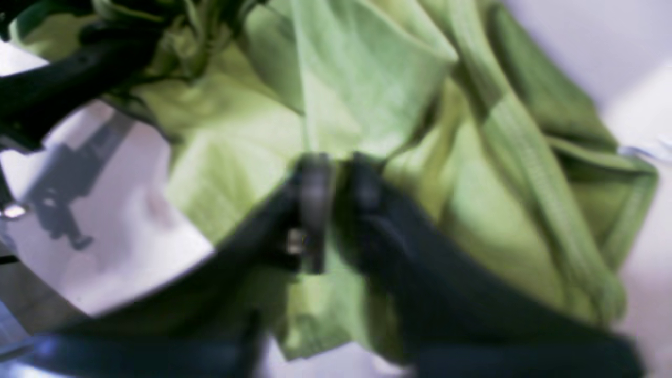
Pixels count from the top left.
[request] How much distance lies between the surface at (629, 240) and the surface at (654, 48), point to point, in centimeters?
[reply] Roughly 8.0 cm.
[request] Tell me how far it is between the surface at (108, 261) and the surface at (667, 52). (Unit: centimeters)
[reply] Roughly 31.0 cm.
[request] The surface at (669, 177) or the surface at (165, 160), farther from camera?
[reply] The surface at (165, 160).
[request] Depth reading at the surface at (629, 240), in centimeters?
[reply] Roughly 12.0 cm.
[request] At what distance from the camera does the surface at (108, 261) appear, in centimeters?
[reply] Roughly 18.6 cm.
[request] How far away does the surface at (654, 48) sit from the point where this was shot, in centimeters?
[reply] Roughly 11.5 cm.
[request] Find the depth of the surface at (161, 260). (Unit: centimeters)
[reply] Roughly 17.6 cm.
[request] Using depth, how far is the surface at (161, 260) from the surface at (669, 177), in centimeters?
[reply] Roughly 25.7 cm.
